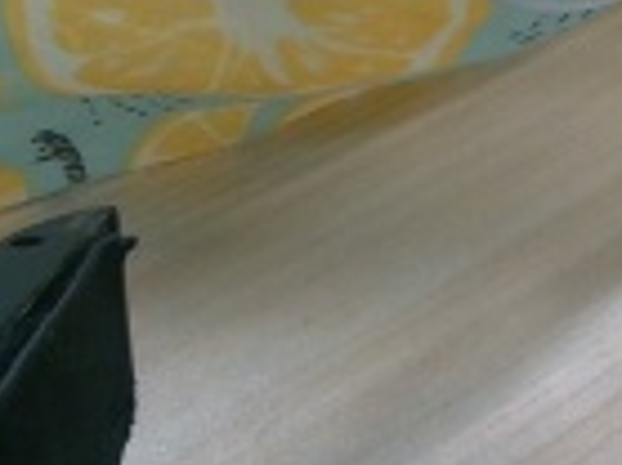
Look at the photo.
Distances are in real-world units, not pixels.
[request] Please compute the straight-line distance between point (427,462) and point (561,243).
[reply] ~4.1 centimetres
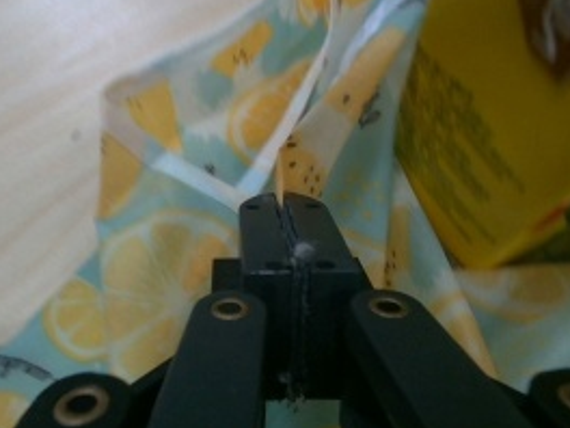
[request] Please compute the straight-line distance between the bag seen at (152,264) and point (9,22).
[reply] ~15.2 centimetres
